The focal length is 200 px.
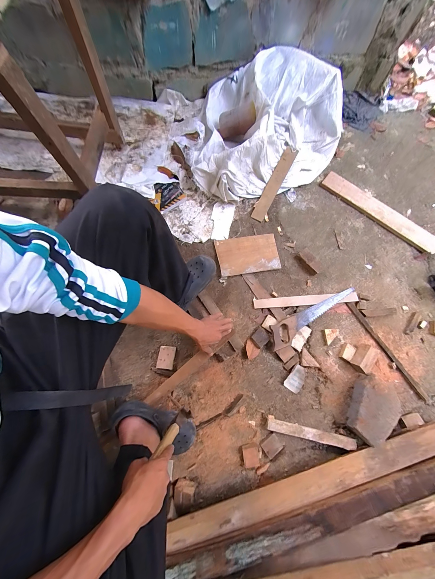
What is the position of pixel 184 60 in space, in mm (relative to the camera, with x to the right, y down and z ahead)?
(-172, -1188, 1035)

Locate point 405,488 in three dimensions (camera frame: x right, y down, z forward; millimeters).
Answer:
(571, 605, 608)

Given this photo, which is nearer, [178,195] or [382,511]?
[382,511]

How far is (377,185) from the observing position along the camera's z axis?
3.434 feet

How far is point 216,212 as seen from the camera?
3.085 feet

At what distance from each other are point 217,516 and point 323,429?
424 millimetres

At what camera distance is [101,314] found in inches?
11.74

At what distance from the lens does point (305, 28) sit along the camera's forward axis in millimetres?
1018

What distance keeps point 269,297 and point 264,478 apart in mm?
614

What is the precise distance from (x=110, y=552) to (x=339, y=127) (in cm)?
155.8

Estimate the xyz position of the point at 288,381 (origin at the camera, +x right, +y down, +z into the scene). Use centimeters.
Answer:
(26.9, 34.7, 75.5)

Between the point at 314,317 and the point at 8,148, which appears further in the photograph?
the point at 8,148

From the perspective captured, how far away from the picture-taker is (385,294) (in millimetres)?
859

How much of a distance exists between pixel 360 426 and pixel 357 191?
102.6 centimetres

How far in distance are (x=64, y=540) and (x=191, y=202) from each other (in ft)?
3.373

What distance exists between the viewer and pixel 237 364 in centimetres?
75.8

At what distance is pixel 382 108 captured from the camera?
1.254 metres

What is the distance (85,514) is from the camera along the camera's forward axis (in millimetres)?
311

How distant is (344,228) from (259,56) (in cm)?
97.1

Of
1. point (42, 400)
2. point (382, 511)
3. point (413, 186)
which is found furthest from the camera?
point (413, 186)

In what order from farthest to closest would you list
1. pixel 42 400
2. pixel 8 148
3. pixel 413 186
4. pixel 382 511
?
pixel 413 186 > pixel 8 148 > pixel 382 511 > pixel 42 400

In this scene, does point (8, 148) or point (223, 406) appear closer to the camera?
point (223, 406)

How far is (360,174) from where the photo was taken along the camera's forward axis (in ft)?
3.501
